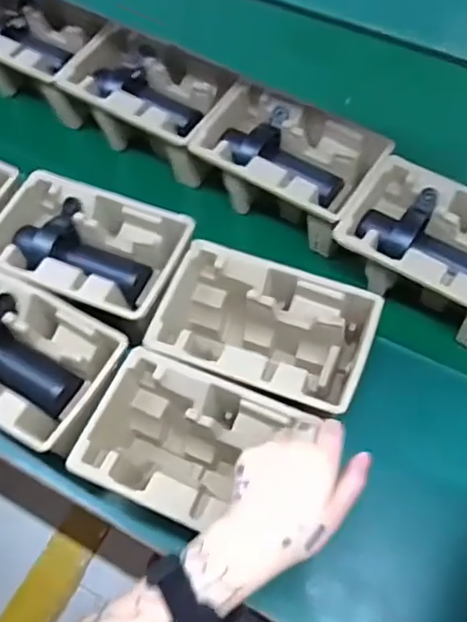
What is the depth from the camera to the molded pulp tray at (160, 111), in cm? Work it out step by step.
Edges: (107, 25), (197, 186)
True size parallel to the image plane ≈ 26.1 cm
Size in the image = √((197 − 107)² + (186 − 25)²) = 184 px
Focal length ≈ 590 px
Depth = focal length × true size ÷ size in the image = 590 × 26.1 ÷ 184 = 83.7 cm
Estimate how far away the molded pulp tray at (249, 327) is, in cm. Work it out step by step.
Edges: (168, 286), (367, 358)
True size parallel to the image plane ≈ 24.3 cm
Size in the image = √((367 − 168)² + (358 − 286)²) = 212 px
Depth = focal length × true size ÷ size in the image = 590 × 24.3 ÷ 212 = 67.6 cm
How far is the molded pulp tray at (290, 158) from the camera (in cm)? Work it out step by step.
Edges: (202, 120), (350, 196)
True size parallel to the image plane ≈ 22.0 cm
Size in the image = √((350 − 202)² + (196 − 120)²) = 166 px
Depth = focal length × true size ÷ size in the image = 590 × 22.0 ÷ 166 = 78.2 cm
